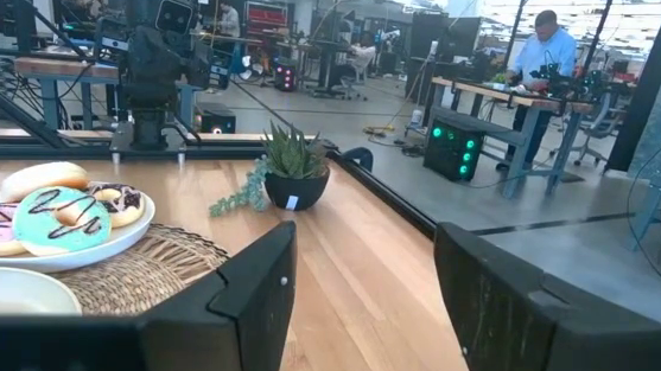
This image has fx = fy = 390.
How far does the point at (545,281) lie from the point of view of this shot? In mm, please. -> 72 mm or so.
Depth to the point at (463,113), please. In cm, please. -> Roughly 409.0 cm.
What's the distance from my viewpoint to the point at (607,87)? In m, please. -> 4.194 m, roughly.
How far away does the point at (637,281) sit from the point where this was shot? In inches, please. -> It's 95.7 in away.
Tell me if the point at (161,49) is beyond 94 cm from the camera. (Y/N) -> N
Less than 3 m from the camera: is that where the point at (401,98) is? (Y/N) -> N
